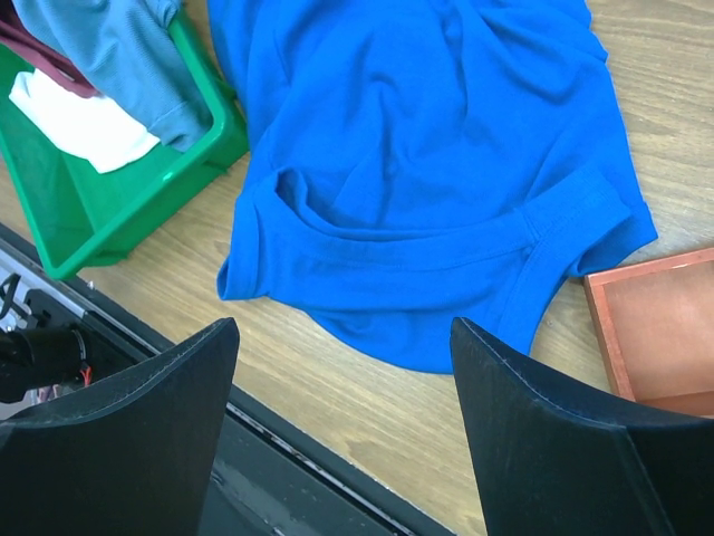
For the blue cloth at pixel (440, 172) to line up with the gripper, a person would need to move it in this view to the left.
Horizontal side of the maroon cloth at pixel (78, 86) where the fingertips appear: right
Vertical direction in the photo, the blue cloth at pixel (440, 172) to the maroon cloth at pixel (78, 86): up.
